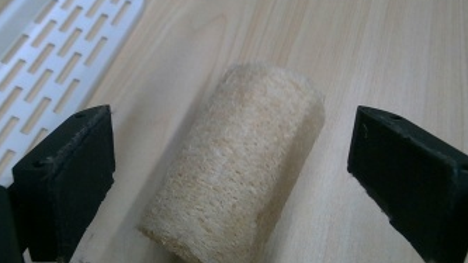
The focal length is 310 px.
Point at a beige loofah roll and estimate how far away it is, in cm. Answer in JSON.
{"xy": [238, 166], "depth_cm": 10.6}
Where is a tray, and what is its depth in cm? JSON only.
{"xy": [20, 82], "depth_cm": 16.9}
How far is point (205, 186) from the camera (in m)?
0.103
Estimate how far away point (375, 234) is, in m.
0.144
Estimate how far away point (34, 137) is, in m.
0.156
